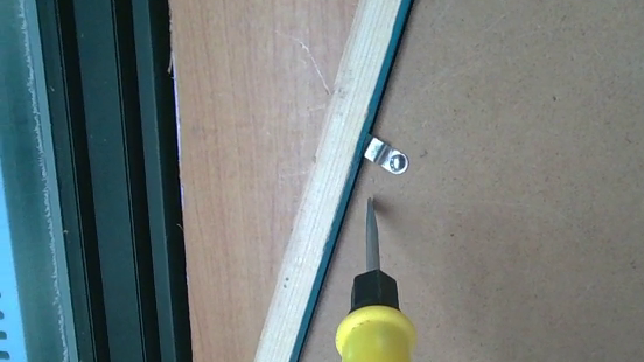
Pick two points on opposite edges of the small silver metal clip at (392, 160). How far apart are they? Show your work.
Actual size: about 1.7 cm
Edges: (368, 146), (407, 169)
Size in the image = sqrt((407 - 368)^2 + (169 - 146)^2) = 45 px
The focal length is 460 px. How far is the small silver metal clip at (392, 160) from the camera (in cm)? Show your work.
Distance = focal length * actual size / size in the image = 460 * 1.7 / 45 = 17.4 cm
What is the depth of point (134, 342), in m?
0.215
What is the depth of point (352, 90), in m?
0.163
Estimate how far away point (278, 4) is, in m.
0.174
